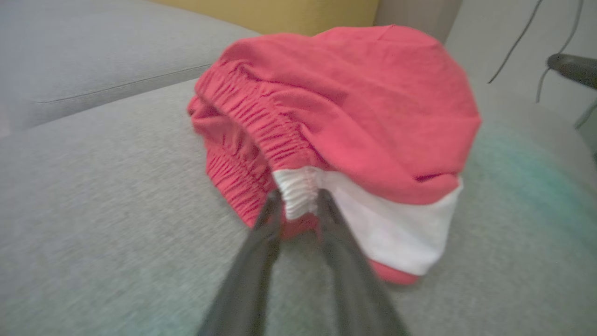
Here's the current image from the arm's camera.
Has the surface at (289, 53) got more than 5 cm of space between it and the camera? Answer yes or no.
yes
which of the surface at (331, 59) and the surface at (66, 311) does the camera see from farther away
Depth comparison of the surface at (331, 59) and the surface at (66, 311): the farther is the surface at (331, 59).
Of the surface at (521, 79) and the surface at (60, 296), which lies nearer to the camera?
Between the surface at (521, 79) and the surface at (60, 296), the one that comes first in depth is the surface at (60, 296).
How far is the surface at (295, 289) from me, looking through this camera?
The depth of the surface at (295, 289) is 9.9 cm.
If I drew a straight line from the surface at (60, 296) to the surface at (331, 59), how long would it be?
Going straight from the surface at (60, 296) to the surface at (331, 59) covers 16.8 cm.
